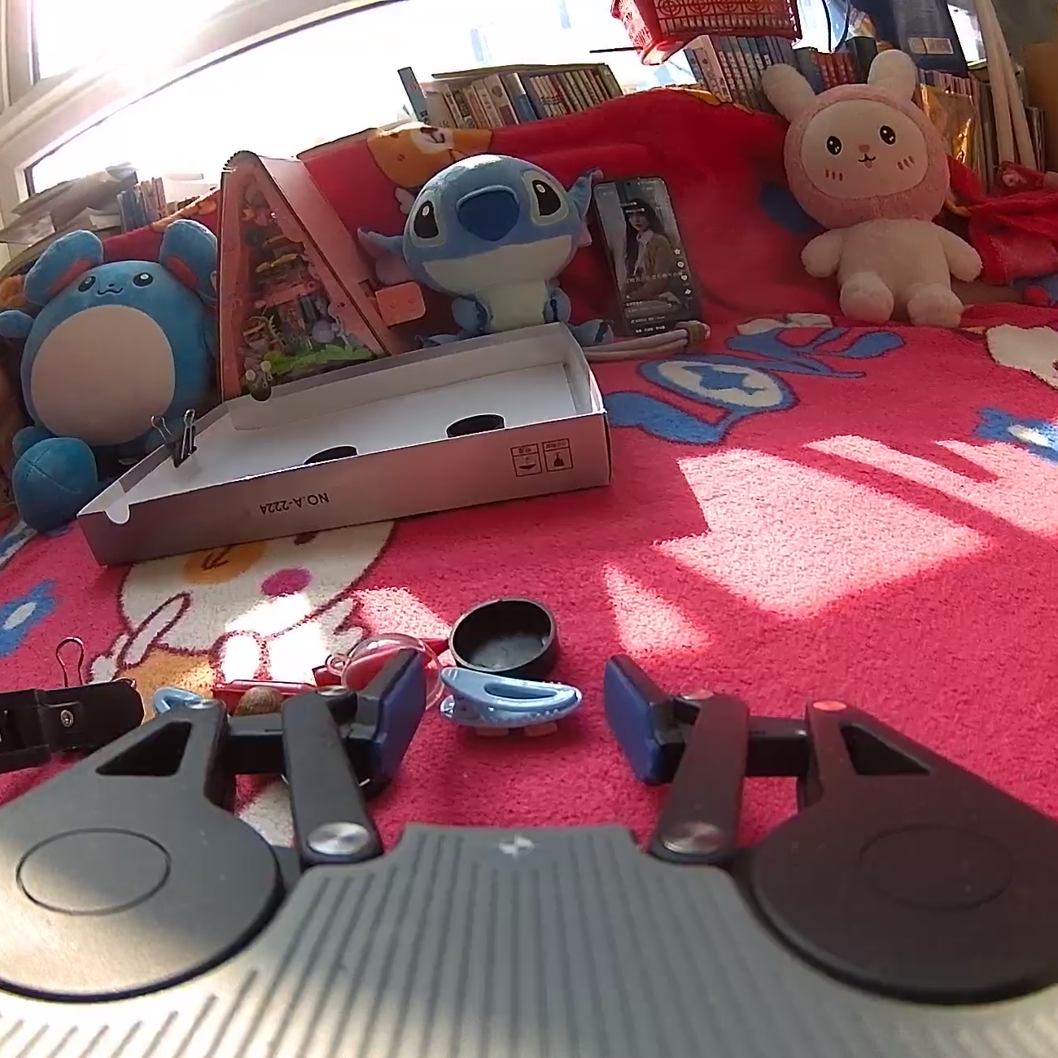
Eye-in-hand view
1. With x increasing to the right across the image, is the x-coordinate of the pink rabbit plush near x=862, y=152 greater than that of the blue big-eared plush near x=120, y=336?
yes
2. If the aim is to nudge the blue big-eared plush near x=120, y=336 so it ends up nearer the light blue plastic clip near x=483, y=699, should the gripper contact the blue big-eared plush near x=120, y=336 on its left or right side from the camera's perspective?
left
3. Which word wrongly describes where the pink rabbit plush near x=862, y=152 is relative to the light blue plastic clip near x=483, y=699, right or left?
left
